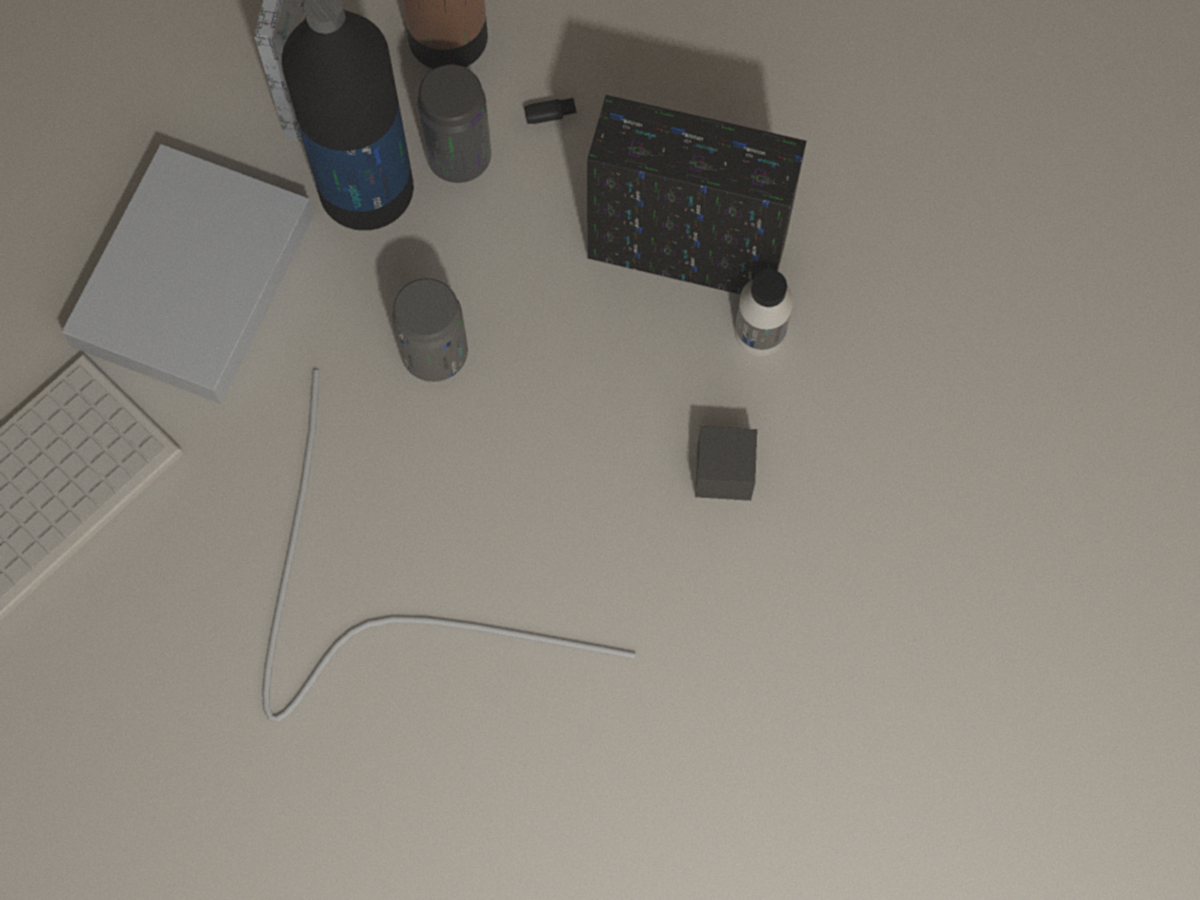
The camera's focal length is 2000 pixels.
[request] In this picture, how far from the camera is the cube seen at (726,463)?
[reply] 171 cm.
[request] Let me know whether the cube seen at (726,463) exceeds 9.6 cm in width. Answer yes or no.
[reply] No.
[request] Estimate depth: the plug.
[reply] 186 cm.
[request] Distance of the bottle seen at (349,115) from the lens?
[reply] 163 cm.
